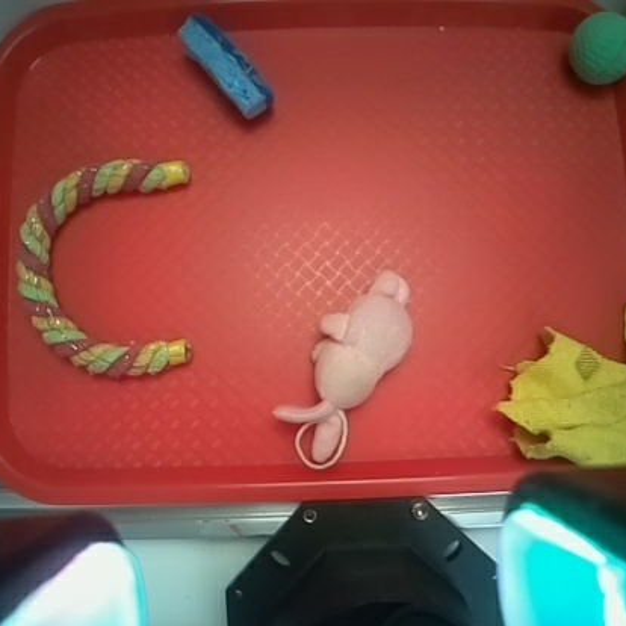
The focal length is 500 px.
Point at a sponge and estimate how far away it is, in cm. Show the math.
Location: (226, 65)
Edges: (211, 79), (241, 52)
Size in pixels = √((241 − 211)² + (79 − 52)²) = 40 px
Physical size ≈ 2.2 cm
Depth = focal length × physical size / size in pixels = 500 × 2.2 / 40 = 27.5 cm
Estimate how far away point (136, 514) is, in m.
0.277
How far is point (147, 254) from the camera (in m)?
0.284
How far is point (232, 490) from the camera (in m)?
0.265
